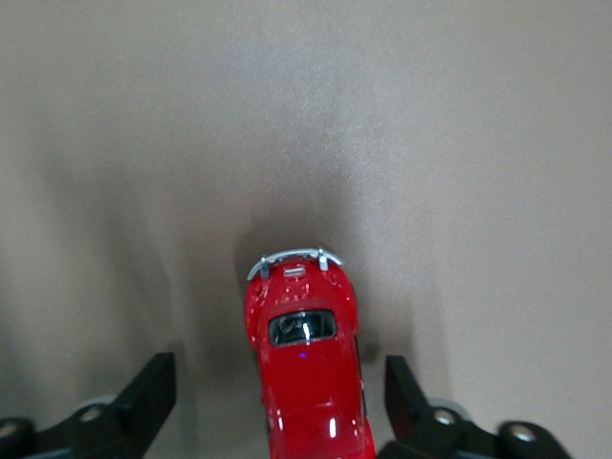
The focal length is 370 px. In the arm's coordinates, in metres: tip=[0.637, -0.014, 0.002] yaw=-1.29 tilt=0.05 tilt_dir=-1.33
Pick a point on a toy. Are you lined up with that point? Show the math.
Toy: at (300, 305)
Spot straight below the gripper: (284, 365)
Error right in the picture ~ 0.007 m
Error up in the picture ~ 0.036 m
Picture right, in the arm's axes = (cos(yaw), sin(yaw)) = (cos(-1.29), sin(-1.29)) = (0.277, -0.961)
Picture up, in the arm's axes = (-sin(yaw), cos(yaw)) = (0.961, 0.277)
Move = error right * picture right + error up * picture up = 0.007 * (0.277, -0.961) + 0.036 * (0.961, 0.277) = (0.037, 0.003) m
Target = tip + move = (0.637, -0.014) + (0.037, 0.003) = (0.674, -0.011) m
Distance to move = sqrt(0.037**2 + 0.003**2) = 0.037 m
Lined up (within 0.02 m)? 0.037 >= 0.02, so no
